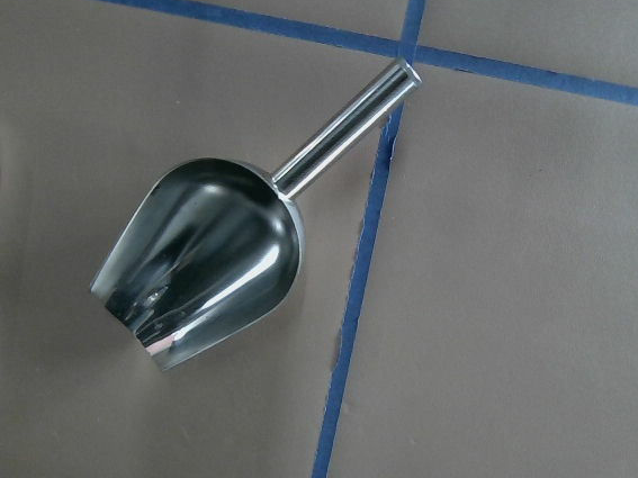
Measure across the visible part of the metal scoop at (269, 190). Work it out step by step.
Actual size ~ 23.0 cm
Endpoints: (130, 330), (401, 60)
Size in the image = sqrt((401 - 130)**2 + (330 - 60)**2) = 383 px
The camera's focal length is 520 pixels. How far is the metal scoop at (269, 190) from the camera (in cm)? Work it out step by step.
Distance from the camera = focal length * actual size / size in the image = 520 * 23.0 / 383 = 31.2 cm
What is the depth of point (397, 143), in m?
0.321
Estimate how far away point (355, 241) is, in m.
0.330
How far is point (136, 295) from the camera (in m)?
0.315
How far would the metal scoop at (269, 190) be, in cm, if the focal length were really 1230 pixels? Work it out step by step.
Distance from the camera = focal length * actual size / size in the image = 1230 * 23.0 / 383 = 73.9 cm
